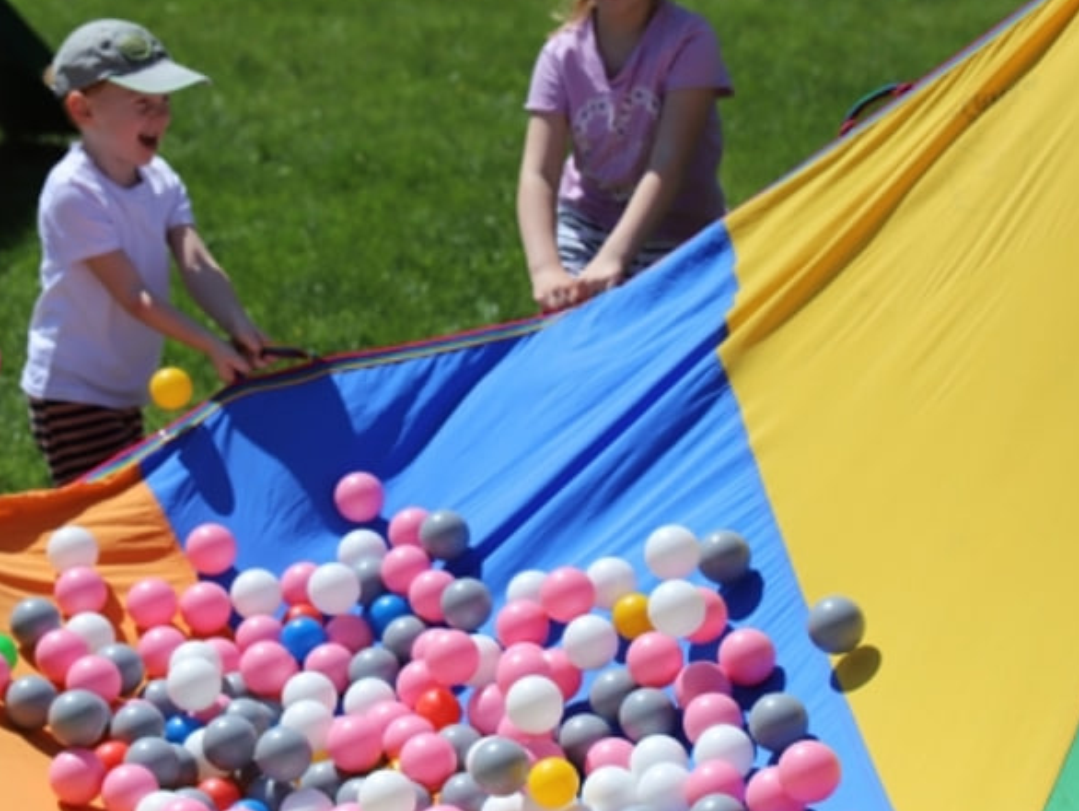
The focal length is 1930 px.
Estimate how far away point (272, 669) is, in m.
3.266
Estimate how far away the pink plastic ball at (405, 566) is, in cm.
343.2
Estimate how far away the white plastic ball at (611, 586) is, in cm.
324.8
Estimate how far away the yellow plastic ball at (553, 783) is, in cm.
274.6
